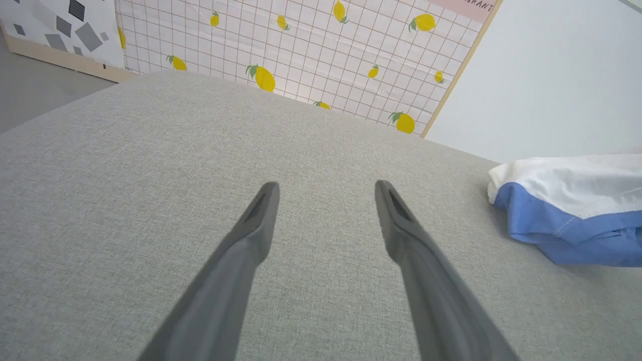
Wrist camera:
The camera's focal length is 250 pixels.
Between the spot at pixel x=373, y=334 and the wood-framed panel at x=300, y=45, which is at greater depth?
wood-framed panel at x=300, y=45
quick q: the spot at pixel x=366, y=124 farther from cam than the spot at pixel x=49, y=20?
no
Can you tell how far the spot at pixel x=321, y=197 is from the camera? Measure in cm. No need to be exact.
26
